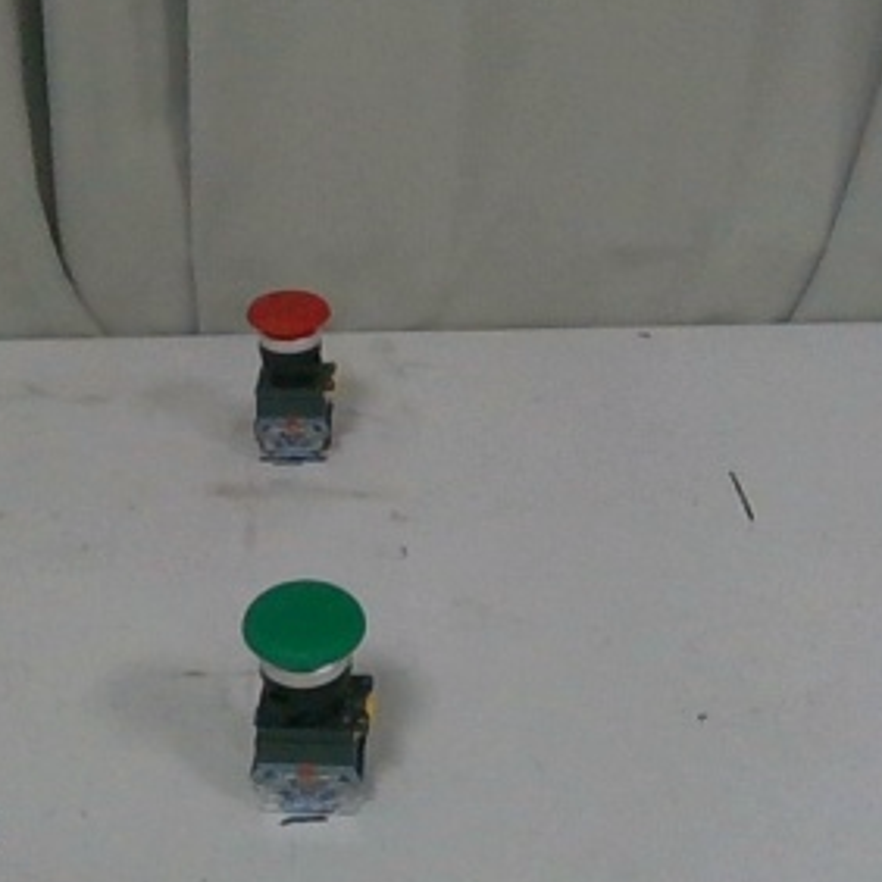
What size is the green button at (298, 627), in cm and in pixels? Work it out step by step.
Real size ~ 3.7 cm
Endpoints: (245, 627), (364, 627)
Size in pixels = 364 - 245 = 119 px
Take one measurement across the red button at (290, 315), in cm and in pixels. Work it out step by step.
Real size ~ 3.7 cm
Endpoints: (248, 315), (329, 315)
Size in pixels = 329 - 248 = 81 px
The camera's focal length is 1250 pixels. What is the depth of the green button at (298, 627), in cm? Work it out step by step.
Depth = focal length * real size / size in pixels = 1250 * 3.7 / 119 = 38.9 cm
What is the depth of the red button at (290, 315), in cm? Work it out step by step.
Depth = focal length * real size / size in pixels = 1250 * 3.7 / 81 = 57.1 cm
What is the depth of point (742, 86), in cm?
61.5
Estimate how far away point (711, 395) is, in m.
0.644
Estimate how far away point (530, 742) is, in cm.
44.2
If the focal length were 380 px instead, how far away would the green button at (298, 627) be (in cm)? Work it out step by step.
Depth = focal length * real size / size in pixels = 380 * 3.7 / 119 = 11.8 cm
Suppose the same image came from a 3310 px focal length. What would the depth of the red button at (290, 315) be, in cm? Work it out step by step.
Depth = focal length * real size / size in pixels = 3310 * 3.7 / 81 = 151.2 cm
